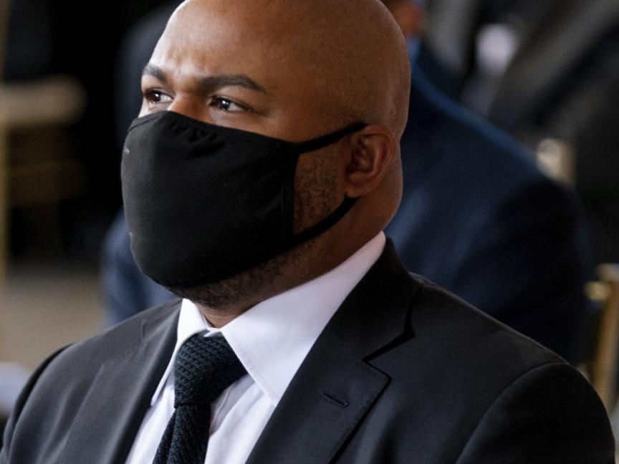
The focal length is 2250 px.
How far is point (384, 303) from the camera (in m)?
1.544
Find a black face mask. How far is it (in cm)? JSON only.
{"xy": [213, 197], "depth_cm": 153.5}
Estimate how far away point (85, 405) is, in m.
1.633
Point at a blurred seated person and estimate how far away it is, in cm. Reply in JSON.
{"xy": [444, 146], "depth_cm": 215.3}
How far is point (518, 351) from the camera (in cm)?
149.3
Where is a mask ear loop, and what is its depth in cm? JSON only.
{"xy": [347, 199], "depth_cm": 154.3}
